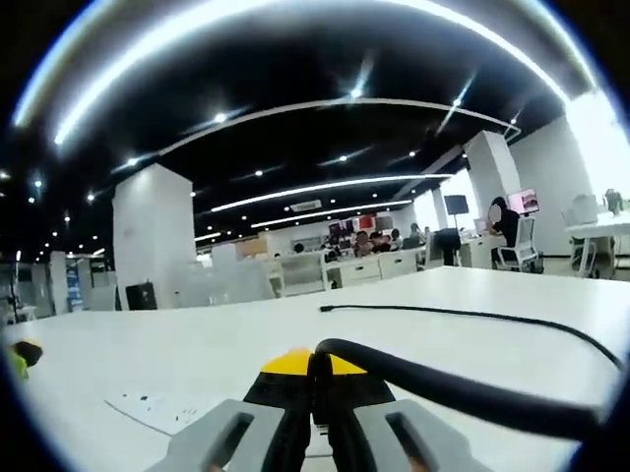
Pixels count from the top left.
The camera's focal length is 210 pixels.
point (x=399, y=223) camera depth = 5557 millimeters
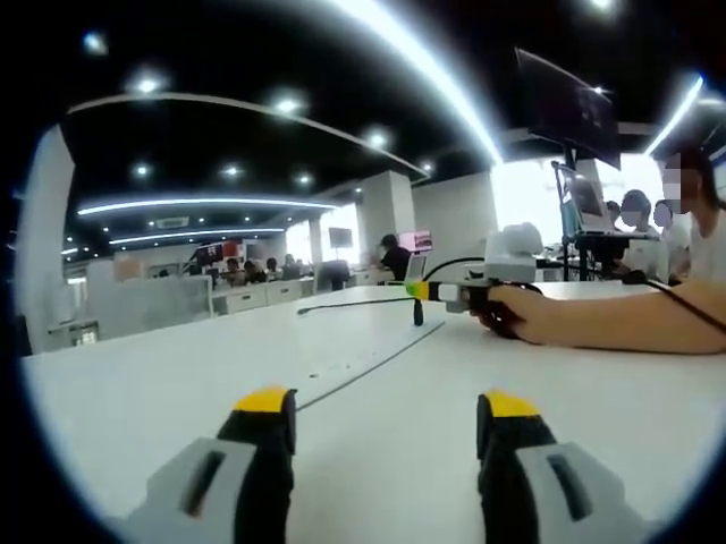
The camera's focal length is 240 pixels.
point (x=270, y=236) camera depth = 5725 millimeters
